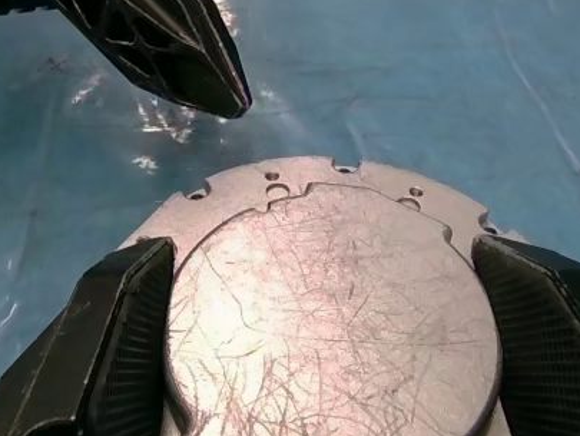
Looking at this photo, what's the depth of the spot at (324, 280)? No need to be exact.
That's 9cm.
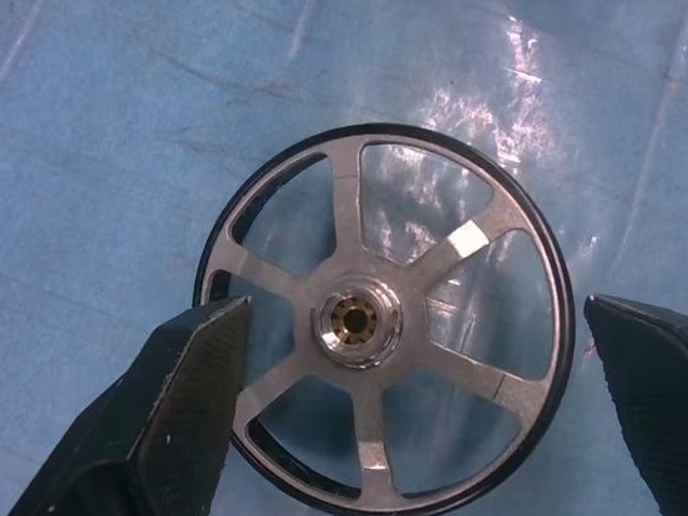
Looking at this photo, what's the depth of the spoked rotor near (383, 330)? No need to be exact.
That's 10cm.
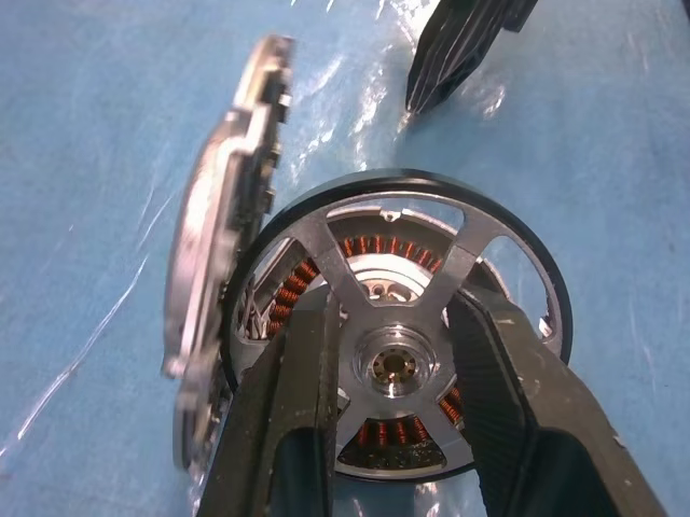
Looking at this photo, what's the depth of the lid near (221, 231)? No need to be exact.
That's 8cm.
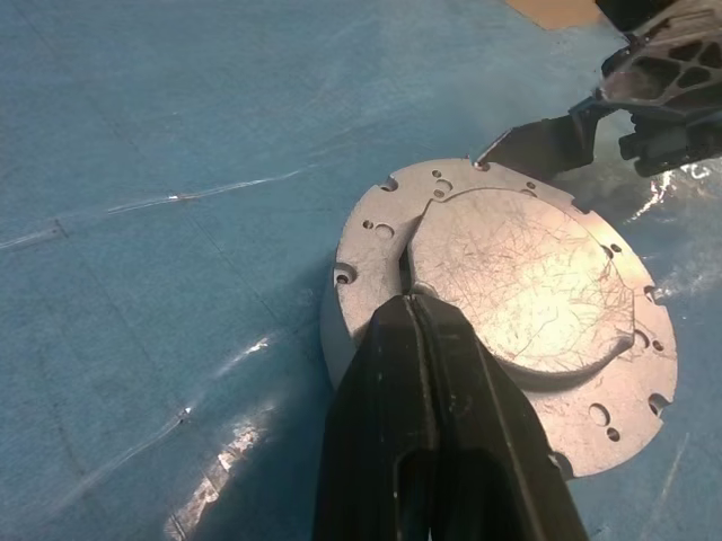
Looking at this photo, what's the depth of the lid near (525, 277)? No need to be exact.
That's 12cm.
